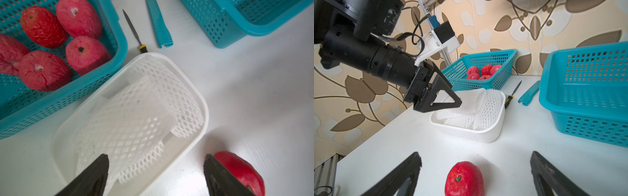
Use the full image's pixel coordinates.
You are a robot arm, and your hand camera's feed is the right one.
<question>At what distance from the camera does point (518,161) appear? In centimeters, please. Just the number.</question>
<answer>24.5</answer>
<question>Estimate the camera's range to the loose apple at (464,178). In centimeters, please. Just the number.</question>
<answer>19.5</answer>
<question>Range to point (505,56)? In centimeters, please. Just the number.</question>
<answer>52.1</answer>
